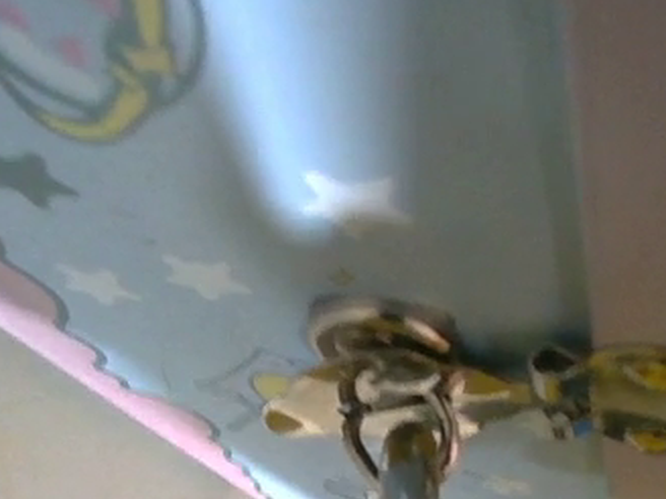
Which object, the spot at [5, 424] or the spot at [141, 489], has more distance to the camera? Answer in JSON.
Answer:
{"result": "spot at [141, 489]"}
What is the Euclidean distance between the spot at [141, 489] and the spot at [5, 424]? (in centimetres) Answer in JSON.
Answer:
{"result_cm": 3.3}
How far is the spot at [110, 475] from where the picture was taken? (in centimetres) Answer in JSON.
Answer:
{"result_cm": 12.2}
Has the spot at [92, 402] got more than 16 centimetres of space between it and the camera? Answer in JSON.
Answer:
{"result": false}
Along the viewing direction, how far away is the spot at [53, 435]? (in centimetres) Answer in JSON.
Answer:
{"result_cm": 11.1}
